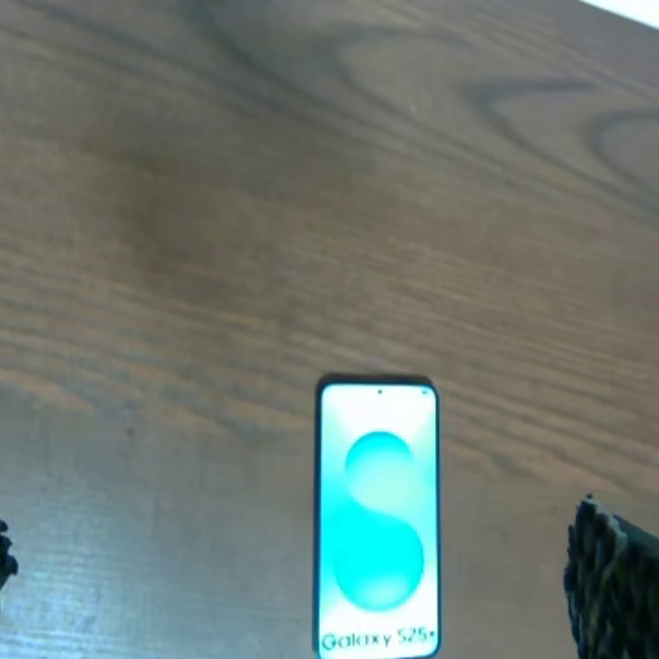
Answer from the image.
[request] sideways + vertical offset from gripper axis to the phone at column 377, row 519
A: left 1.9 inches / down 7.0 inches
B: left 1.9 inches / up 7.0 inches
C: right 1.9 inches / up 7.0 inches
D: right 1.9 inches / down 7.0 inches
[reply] D
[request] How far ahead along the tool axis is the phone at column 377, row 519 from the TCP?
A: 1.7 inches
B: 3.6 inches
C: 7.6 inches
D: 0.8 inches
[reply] C
